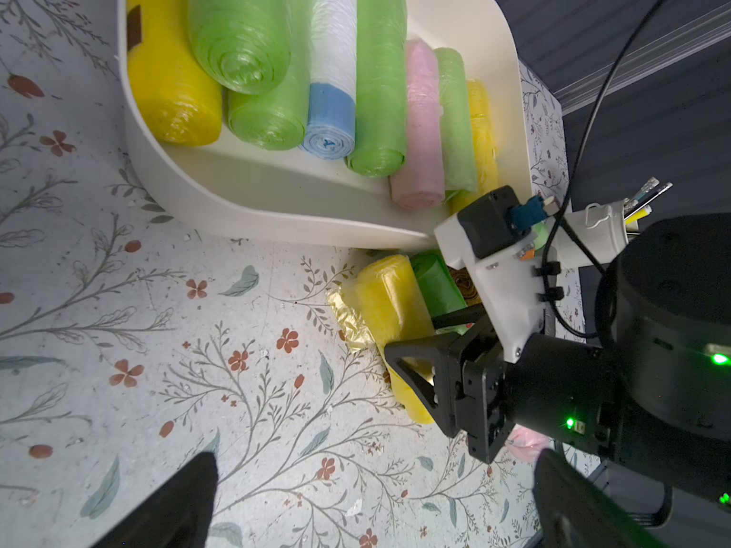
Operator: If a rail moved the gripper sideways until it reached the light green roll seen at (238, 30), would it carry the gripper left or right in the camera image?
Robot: left
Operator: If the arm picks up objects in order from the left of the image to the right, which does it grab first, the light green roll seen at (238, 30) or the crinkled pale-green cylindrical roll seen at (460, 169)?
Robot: the light green roll
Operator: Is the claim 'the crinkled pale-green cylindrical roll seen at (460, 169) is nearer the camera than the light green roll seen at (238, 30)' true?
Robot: no
